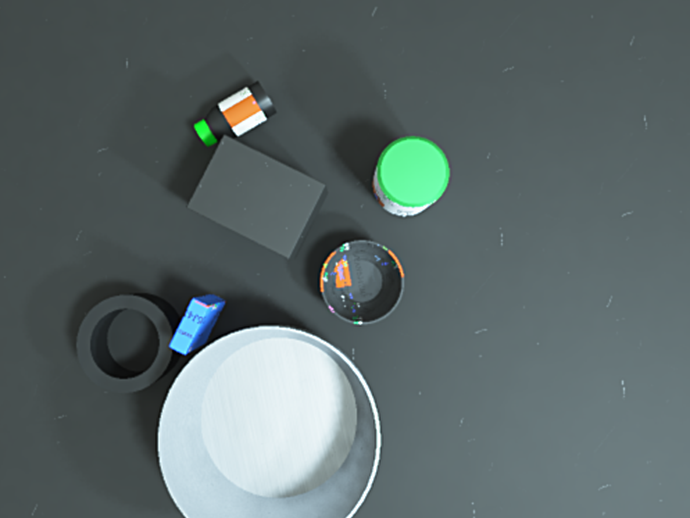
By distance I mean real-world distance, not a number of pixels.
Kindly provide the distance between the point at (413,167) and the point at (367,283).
Approx. 6.6 in.
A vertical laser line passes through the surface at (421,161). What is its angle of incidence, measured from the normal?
Approx. 0 deg.
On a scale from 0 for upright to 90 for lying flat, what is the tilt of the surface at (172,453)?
Approx. 5 deg.
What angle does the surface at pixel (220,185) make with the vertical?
Approx. 90 deg.
